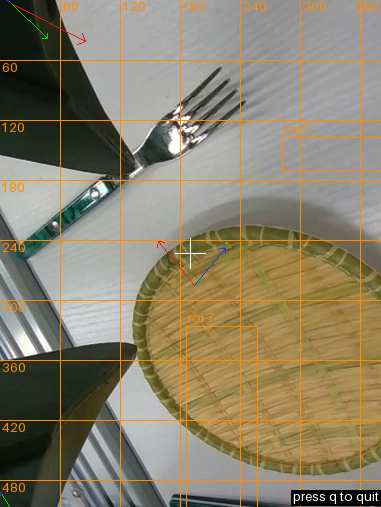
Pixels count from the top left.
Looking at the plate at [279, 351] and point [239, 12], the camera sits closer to point [239, 12].
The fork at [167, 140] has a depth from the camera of 23 centimetres.
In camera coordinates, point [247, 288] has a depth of 24 centimetres.
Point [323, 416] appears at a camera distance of 26 centimetres.
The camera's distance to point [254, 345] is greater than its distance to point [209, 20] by 6 centimetres.
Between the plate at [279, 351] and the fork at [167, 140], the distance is 15 centimetres.
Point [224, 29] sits 20 centimetres from the camera.
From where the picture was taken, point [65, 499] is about 44 centimetres away.
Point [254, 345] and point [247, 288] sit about 4 centimetres from each other.
